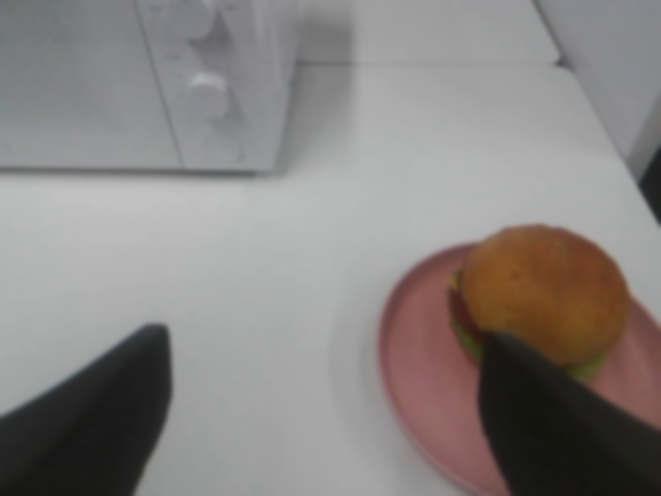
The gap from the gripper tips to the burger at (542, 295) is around 22.1 cm.
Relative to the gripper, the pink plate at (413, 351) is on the right.
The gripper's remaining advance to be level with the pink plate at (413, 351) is 22.5 cm.
